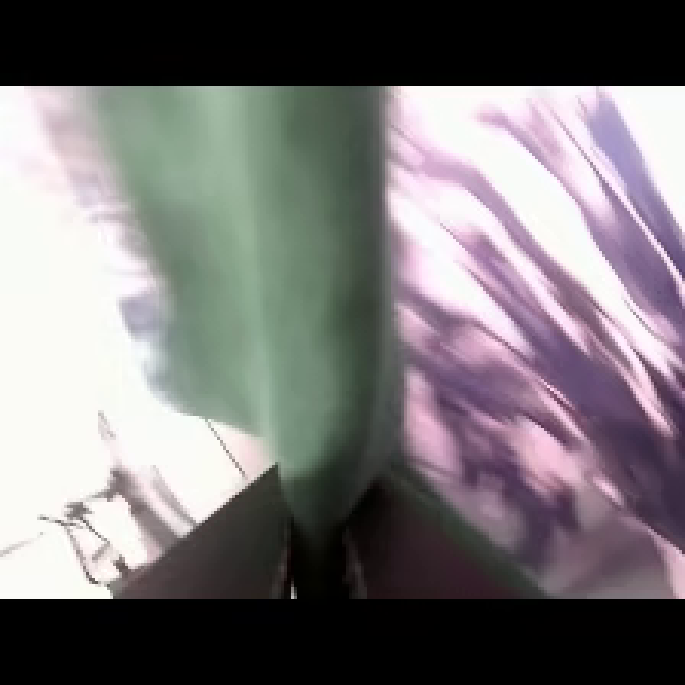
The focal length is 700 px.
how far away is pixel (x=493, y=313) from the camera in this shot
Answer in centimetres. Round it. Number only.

23

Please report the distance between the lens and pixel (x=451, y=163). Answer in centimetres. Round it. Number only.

22

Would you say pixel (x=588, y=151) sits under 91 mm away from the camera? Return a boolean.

false

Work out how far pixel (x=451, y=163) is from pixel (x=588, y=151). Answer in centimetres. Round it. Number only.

5

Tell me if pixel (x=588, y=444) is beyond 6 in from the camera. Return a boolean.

true

